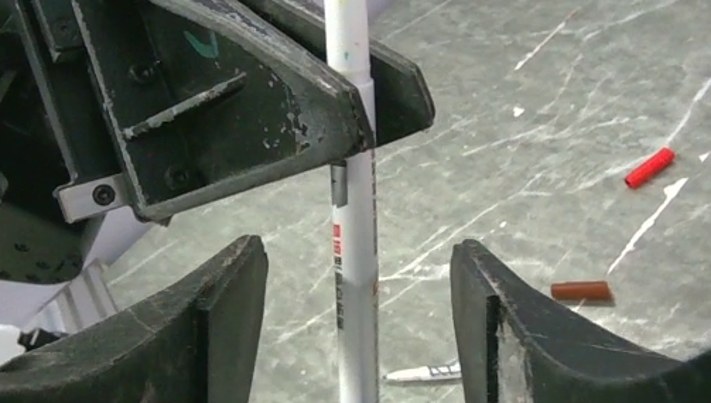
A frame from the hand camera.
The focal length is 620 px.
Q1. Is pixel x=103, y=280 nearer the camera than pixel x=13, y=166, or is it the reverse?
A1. pixel x=13, y=166

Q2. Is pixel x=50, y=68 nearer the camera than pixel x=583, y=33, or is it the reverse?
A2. pixel x=50, y=68

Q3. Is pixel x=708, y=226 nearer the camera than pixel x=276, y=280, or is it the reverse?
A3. pixel x=708, y=226

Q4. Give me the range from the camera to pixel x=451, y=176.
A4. approximately 58.6 cm

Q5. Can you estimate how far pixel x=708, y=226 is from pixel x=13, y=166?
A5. approximately 43.0 cm

